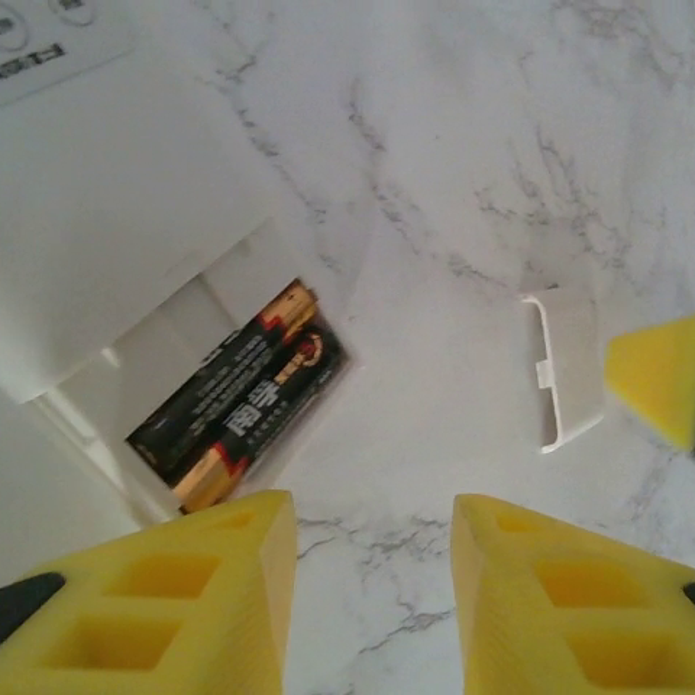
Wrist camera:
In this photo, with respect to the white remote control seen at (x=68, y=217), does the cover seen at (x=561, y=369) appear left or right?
Right.
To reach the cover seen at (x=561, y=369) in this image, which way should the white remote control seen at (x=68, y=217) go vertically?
Down.
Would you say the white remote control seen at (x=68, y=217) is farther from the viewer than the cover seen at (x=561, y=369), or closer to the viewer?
Closer.
